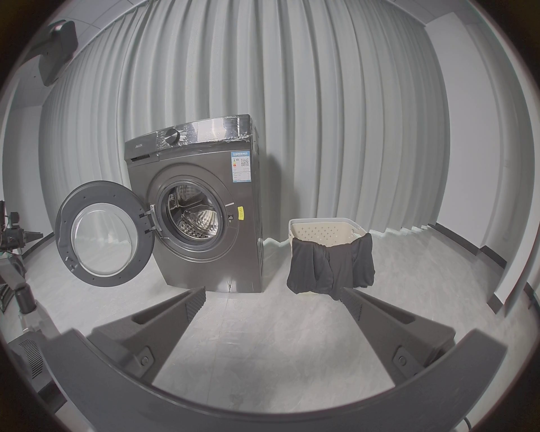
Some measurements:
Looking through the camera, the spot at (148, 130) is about 84.9 centimeters away.
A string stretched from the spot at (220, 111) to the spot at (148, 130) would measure 63.5 centimeters.
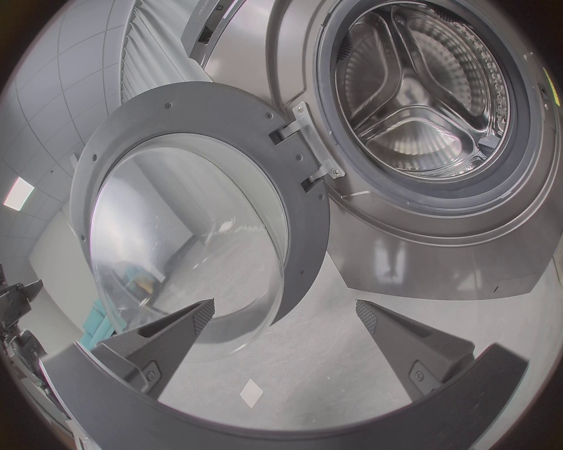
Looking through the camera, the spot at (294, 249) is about 25.0 centimeters away.
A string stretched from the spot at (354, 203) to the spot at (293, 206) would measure 12.2 centimeters.
